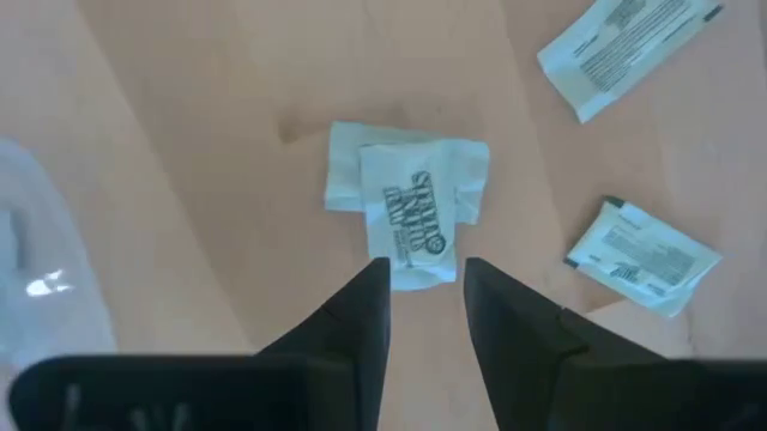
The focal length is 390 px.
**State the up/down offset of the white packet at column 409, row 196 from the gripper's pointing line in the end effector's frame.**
Up: 1.1 cm.

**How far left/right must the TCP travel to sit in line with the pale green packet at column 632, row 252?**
Right: 9.6 cm.

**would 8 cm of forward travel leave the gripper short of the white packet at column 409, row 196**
No.

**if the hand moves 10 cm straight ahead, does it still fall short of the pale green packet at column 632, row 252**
No.

